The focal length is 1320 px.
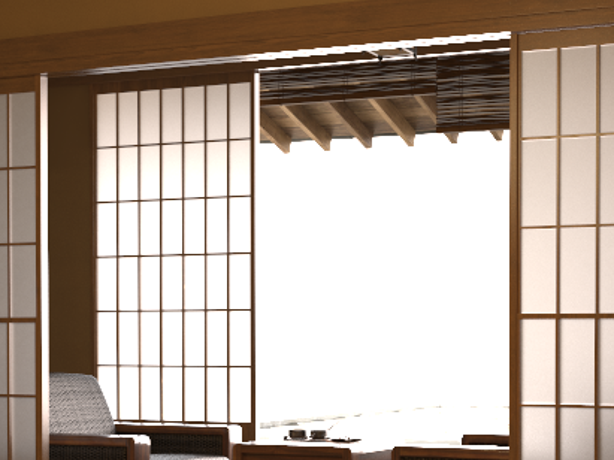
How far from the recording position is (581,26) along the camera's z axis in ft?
14.2

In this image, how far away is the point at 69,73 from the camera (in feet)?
17.3

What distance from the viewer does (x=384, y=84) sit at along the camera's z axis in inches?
258

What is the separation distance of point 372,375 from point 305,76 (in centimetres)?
669

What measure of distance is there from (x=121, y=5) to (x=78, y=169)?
2253mm

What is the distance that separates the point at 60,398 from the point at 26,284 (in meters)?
3.64

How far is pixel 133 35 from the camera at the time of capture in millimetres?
5081

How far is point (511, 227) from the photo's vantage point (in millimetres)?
4382

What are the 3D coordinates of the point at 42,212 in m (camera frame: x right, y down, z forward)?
(-1.01, -0.06, 5.27)

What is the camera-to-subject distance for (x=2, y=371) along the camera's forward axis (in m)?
8.69

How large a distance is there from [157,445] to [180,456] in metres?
0.41

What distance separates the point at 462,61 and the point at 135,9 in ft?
6.10

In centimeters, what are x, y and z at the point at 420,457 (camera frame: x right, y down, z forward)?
(42, 84, 483)

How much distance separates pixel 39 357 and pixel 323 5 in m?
1.74

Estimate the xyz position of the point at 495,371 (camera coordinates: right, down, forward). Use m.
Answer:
(1.79, 1.34, 12.45)

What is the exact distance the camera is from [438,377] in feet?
41.7

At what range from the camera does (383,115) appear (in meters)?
7.92

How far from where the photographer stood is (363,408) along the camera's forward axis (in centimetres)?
1090
